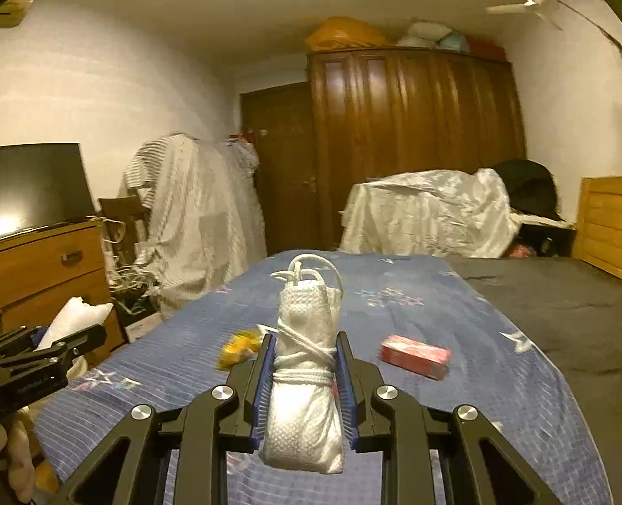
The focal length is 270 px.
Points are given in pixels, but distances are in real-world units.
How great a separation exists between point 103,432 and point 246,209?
2138 mm

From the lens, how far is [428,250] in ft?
4.962

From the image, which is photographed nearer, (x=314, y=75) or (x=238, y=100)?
(x=314, y=75)

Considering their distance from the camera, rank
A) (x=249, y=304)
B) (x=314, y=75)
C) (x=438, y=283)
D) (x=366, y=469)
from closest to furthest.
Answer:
(x=366, y=469), (x=249, y=304), (x=438, y=283), (x=314, y=75)

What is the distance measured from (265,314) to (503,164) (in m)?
1.980

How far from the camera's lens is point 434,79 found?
1.800 meters

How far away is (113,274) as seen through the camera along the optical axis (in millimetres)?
1099

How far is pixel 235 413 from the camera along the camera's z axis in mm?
71

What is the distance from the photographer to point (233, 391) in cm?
7.6

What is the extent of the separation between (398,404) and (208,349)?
1.640 ft

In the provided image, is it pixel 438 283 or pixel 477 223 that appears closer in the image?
pixel 438 283

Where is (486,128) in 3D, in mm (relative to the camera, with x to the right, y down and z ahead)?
(1480, -1082, 1781)

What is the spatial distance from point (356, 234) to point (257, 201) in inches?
50.83

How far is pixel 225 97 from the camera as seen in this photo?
2513mm

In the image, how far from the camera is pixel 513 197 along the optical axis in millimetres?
1377

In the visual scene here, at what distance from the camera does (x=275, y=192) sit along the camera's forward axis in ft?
9.122

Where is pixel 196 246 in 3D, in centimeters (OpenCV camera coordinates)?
(-65.4, -4.0, 147.2)

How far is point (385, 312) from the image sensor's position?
2.214ft

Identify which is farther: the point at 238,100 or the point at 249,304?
the point at 238,100

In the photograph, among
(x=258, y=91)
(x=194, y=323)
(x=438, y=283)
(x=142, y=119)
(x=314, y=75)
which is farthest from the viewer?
(x=258, y=91)

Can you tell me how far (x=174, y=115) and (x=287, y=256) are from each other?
5.218 ft

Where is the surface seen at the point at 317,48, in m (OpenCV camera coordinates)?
(0.073, -1.814, 1.909)

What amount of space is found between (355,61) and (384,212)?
4.812 feet
